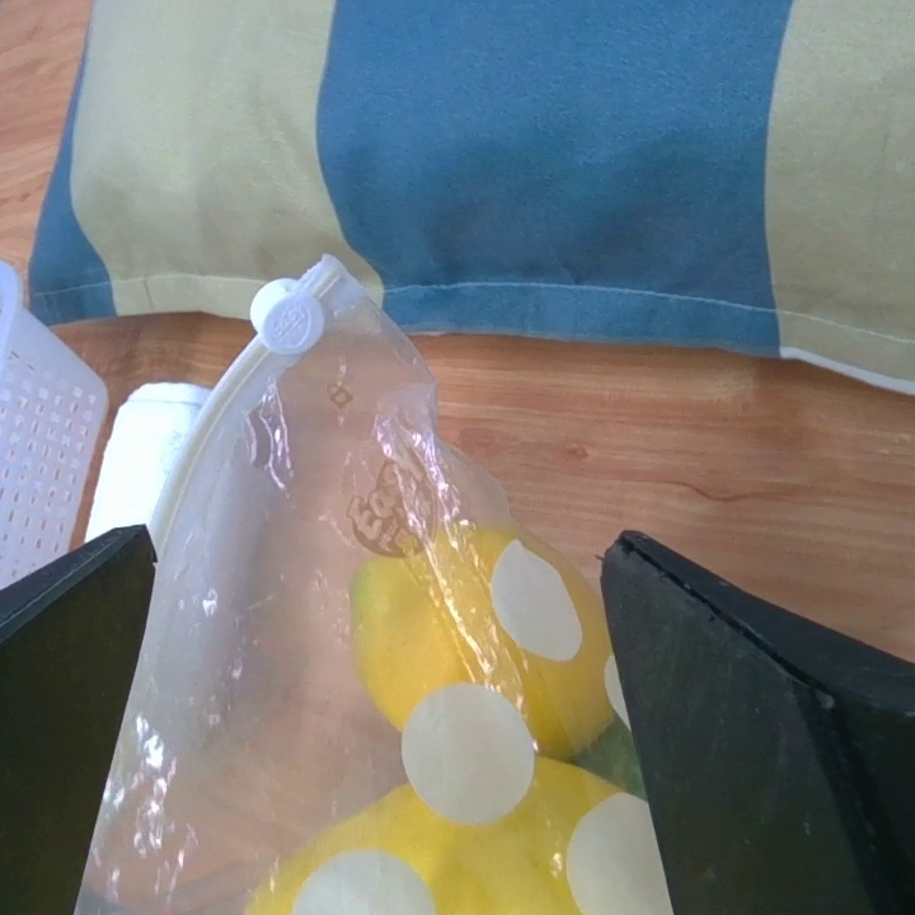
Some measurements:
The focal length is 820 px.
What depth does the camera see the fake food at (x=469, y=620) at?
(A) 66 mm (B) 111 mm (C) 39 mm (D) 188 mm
D
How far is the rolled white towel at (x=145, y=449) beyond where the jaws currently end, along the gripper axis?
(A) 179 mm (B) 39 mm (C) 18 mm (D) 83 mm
A
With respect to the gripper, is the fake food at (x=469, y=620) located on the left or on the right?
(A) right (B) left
A
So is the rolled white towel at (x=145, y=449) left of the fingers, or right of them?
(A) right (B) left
B
